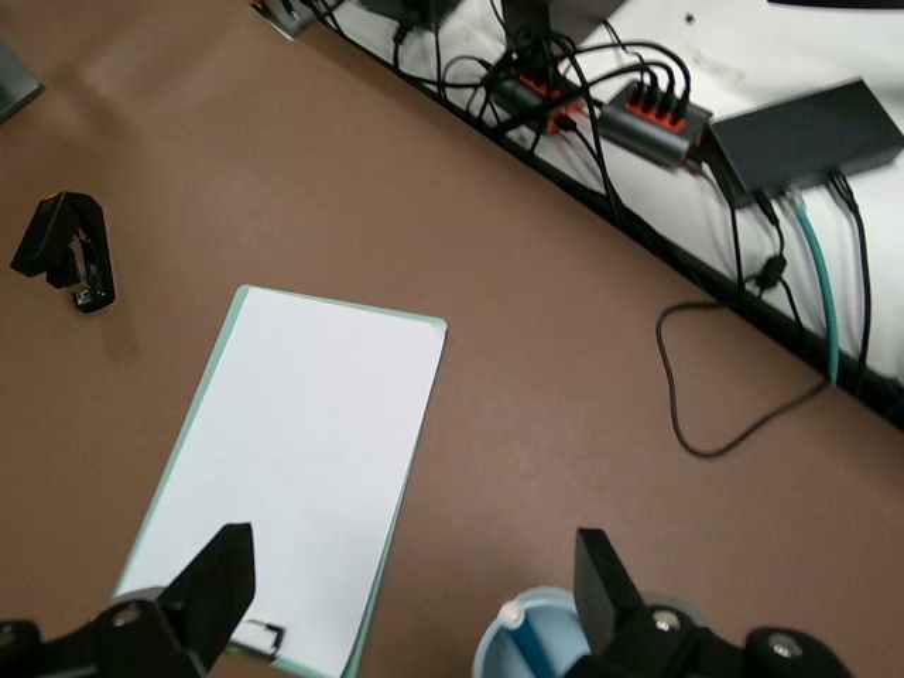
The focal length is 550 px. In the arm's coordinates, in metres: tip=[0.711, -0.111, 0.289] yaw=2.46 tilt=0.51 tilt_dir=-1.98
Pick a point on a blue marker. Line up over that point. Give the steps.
Blue marker: pixel (513, 615)
Where the gripper would land: (494, 548)
Gap right in the picture ~ 0.018 m
Gap up in the picture ~ -0.037 m
Picture right, in the arm's axes = (cos(yaw), sin(yaw)) = (cos(2.46), sin(2.46)) = (-0.777, 0.630)
Picture up, in the arm's axes = (-sin(yaw), cos(yaw)) = (-0.630, -0.777)
Move = gap right * picture right + gap up * picture up = 0.018 * (-0.777, 0.630) + (-0.037) * (-0.630, -0.777) = (0.009, 0.040) m
New position = tip + move = (0.711, -0.111) + (0.009, 0.040) = (0.720, -0.071) m
Length of the move = sqrt(0.009**2 + 0.040**2) = 0.041 m
Lined up to begin with (within 0.02 m)? 0.041 >= 0.02, so no
